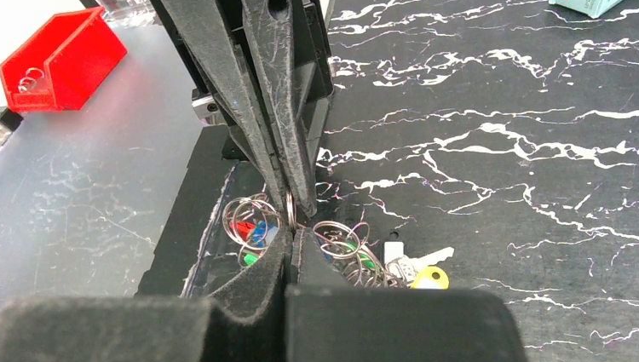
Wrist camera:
[INFO] lens-to-point (338, 231) distance (mm): 307
[INFO] measured depth of point (384, 48) (mm): 452
[INFO] point (384, 48)–point (411, 175) distance (mm): 199
[INFO] point (228, 84) depth from viewpoint (mm): 143
